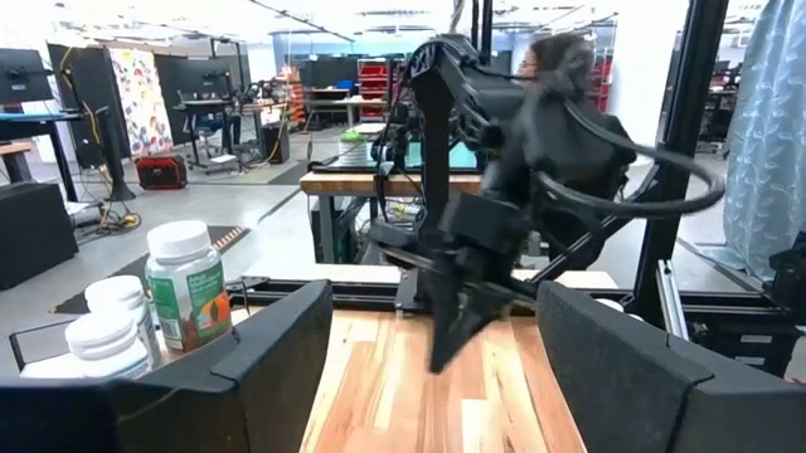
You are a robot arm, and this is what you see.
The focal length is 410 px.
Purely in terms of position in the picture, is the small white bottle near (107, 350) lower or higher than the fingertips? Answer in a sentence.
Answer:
The small white bottle near (107, 350) is lower in the picture.
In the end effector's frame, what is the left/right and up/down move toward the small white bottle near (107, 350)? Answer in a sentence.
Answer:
You'd go 8.8 inches to the left and 4.8 inches down.
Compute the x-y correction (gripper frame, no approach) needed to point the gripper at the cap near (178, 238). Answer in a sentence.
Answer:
The sideways and vertical offset from the gripper's axis to the cap near (178, 238) is 8.4 inches to the left and 2.9 inches down.
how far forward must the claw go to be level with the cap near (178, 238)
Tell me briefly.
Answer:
9.4 inches or so.
